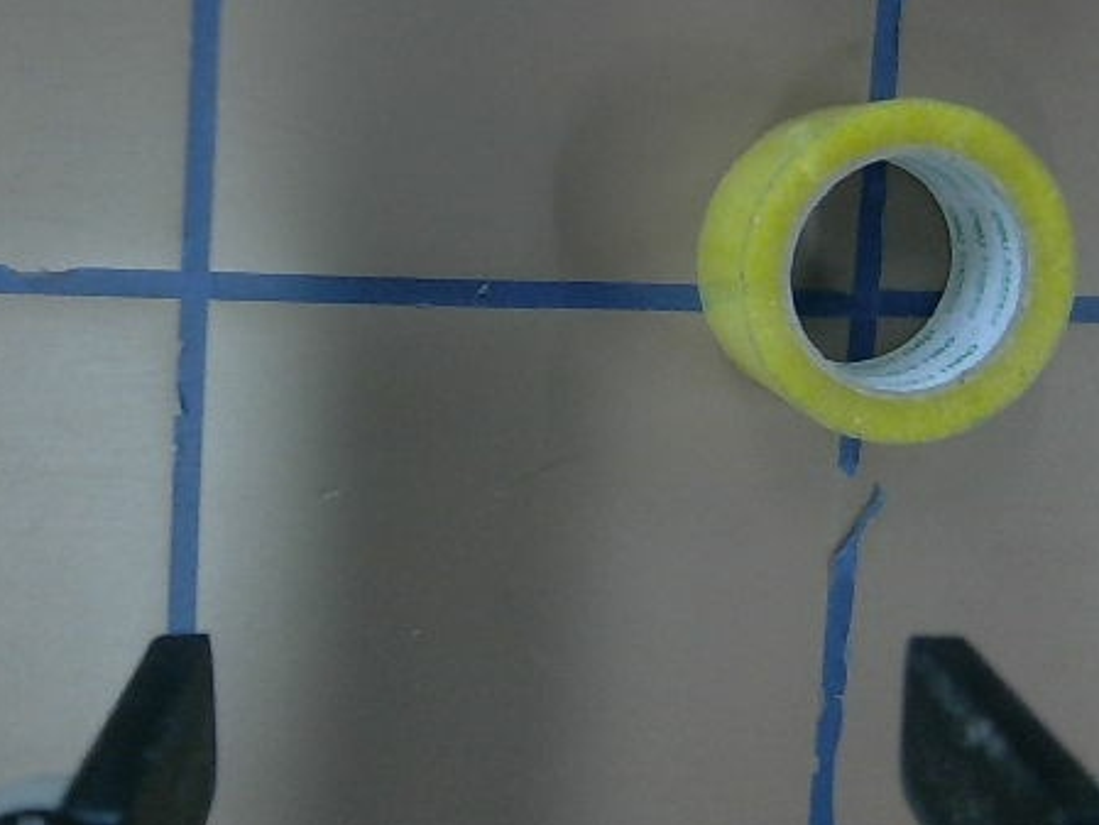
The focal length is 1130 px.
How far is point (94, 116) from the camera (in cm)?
39.2
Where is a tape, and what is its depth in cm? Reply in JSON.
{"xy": [1002, 314], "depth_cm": 37.5}
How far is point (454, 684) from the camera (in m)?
0.42
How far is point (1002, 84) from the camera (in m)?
0.41
